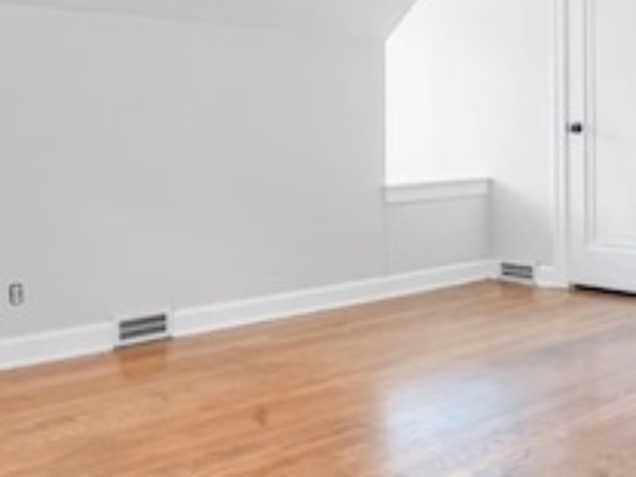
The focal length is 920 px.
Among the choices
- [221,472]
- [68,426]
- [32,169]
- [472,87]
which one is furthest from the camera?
[472,87]

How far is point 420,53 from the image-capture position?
6854 millimetres

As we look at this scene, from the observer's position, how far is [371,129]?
574 cm

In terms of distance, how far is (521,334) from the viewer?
4620 mm

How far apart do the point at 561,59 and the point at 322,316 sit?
2.23m

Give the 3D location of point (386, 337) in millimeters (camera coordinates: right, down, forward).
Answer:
(370, 504, 4725)

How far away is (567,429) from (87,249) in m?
2.61

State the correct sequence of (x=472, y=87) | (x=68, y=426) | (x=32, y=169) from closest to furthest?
1. (x=68, y=426)
2. (x=32, y=169)
3. (x=472, y=87)

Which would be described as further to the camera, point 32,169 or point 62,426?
point 32,169

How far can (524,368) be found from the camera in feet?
13.0

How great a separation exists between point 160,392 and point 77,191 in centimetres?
126

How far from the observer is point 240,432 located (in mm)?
3309

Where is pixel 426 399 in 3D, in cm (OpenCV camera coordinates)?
(43, 62, 359)

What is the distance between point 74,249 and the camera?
4679 mm

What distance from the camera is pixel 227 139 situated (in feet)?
16.9

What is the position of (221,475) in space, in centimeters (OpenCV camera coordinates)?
(-27, 72, 290)

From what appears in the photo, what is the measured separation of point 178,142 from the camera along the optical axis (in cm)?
498

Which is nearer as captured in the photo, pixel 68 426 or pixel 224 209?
pixel 68 426

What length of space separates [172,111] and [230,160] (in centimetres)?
42

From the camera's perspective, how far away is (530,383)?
370 cm

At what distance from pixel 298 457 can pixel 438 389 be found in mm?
885

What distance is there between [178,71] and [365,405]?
2.24 m
